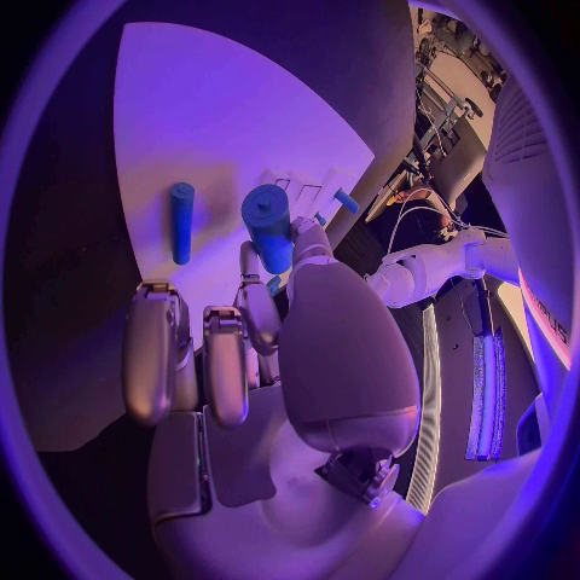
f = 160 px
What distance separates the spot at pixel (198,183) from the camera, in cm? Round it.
approx. 9 cm
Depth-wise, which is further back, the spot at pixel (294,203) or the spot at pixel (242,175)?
the spot at pixel (294,203)
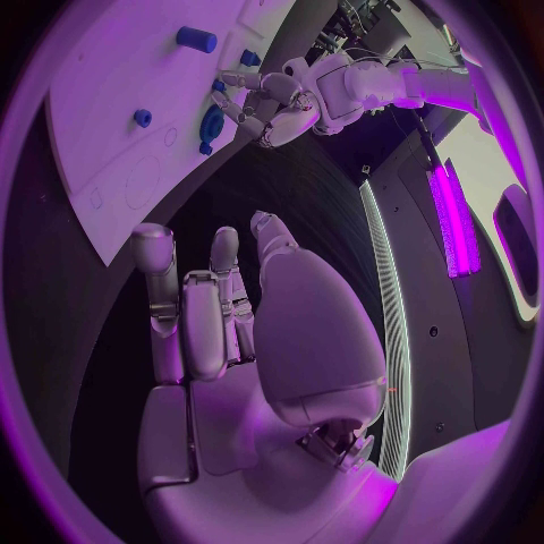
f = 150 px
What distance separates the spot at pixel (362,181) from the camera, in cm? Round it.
approx. 287 cm
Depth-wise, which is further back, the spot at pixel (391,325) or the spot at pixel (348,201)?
the spot at pixel (348,201)
